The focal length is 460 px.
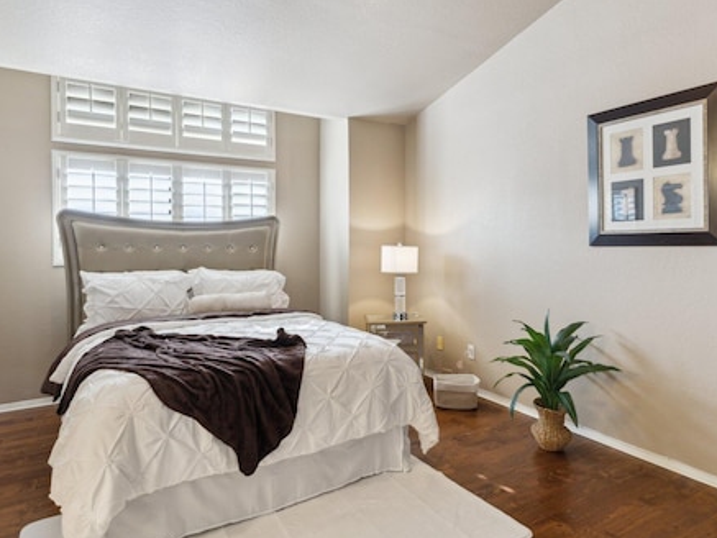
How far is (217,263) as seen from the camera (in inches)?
170

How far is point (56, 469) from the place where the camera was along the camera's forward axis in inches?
72.7

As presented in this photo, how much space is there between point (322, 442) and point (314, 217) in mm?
3022

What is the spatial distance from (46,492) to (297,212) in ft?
10.2

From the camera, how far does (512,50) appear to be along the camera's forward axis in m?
3.38

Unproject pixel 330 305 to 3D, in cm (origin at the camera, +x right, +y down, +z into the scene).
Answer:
(-29, 38, 486)

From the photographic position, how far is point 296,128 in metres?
4.79

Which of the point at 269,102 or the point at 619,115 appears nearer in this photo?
the point at 619,115

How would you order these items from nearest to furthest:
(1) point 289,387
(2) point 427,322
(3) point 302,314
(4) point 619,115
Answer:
(1) point 289,387
(4) point 619,115
(3) point 302,314
(2) point 427,322

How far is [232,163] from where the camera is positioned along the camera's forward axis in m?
4.51

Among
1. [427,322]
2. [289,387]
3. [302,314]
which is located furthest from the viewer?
[427,322]

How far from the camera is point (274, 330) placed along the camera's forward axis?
302 centimetres

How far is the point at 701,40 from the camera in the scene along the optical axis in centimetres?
232

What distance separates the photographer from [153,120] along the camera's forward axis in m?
4.10

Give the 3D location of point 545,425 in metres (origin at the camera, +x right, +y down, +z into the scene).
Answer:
(1.15, 0.95, 2.85)

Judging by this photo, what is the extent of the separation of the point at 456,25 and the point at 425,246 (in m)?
2.02

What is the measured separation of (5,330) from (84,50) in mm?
2228

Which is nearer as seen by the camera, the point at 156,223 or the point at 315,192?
the point at 156,223

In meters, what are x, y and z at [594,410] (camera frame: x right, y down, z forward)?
(1.54, 0.91, 3.01)

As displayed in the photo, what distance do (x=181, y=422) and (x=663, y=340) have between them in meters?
2.59

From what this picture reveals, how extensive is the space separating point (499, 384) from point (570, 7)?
282 cm

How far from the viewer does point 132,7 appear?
266 cm

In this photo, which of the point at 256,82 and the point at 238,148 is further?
the point at 238,148
